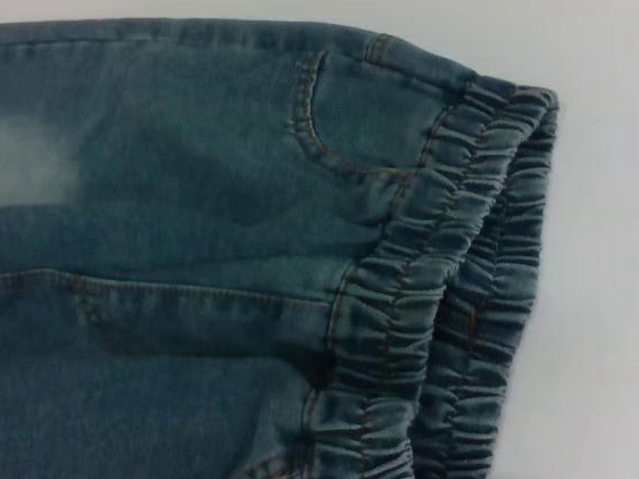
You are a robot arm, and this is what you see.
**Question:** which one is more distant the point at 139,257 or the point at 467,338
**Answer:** The point at 139,257.

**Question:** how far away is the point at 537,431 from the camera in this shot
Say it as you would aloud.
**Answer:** Two hundred seventy-three millimetres.

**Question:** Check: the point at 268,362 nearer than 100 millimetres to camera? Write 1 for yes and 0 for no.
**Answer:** 0

